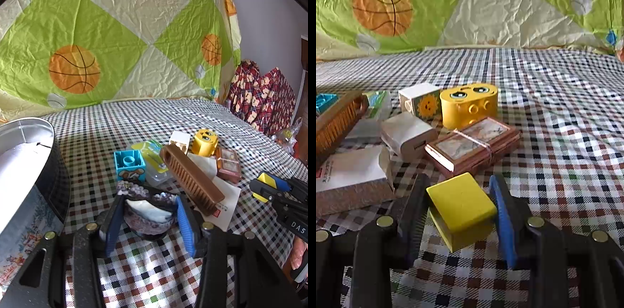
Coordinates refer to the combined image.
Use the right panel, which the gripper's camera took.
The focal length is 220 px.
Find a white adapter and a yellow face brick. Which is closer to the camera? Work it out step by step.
White adapter: pixel (408, 136), depth ≈ 17.6 cm
Yellow face brick: pixel (468, 104), depth ≈ 20.7 cm
Comparison: 17.6 < 20.7
Closer: white adapter
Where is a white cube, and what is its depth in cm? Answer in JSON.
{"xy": [420, 101], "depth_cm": 22.5}
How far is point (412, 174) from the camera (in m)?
0.167
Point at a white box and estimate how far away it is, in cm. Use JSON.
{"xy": [342, 181], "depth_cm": 12.6}
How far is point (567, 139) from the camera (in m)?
0.196
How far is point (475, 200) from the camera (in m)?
0.096
